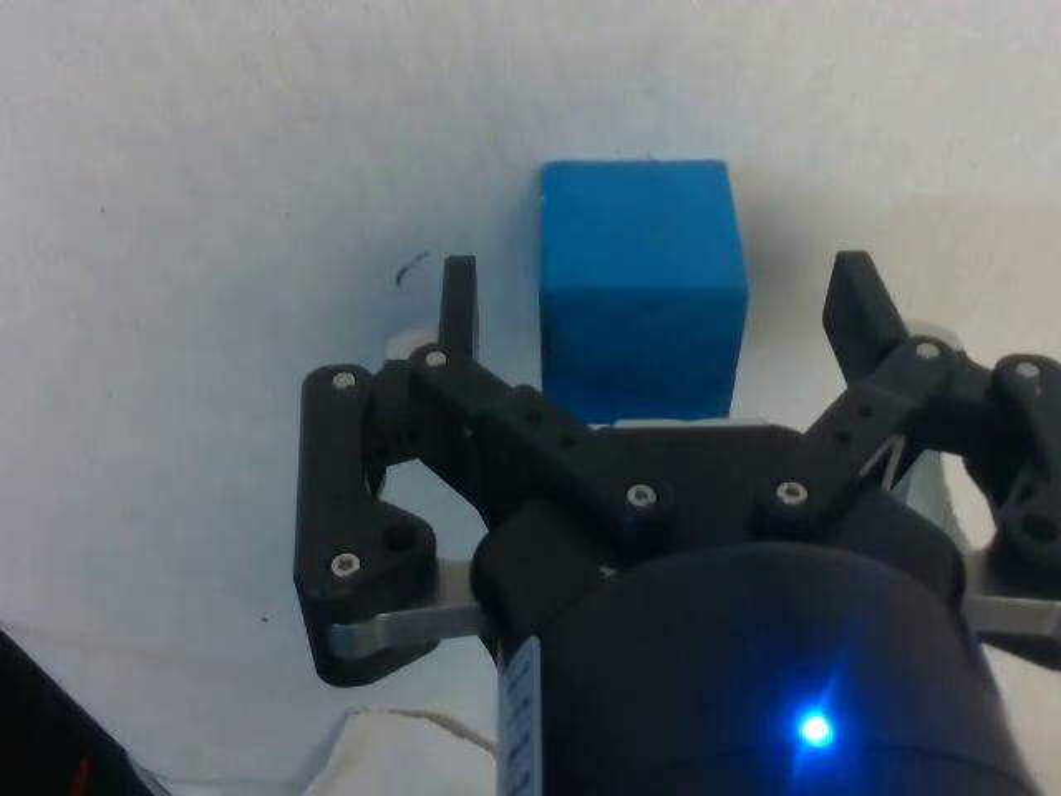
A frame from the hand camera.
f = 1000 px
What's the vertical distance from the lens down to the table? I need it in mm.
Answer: 229 millimetres
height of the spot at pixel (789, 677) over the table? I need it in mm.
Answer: 178 millimetres
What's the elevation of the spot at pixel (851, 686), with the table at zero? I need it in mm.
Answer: 178 millimetres
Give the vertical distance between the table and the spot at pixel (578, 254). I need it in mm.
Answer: 39 millimetres
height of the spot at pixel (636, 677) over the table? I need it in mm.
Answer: 176 millimetres
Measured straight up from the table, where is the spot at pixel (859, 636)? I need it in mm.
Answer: 172 millimetres
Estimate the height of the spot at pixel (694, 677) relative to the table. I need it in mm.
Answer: 177 millimetres
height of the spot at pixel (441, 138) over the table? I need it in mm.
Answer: 0 millimetres
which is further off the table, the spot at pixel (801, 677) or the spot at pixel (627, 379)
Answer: The spot at pixel (801, 677)
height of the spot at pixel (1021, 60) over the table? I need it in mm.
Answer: 0 millimetres
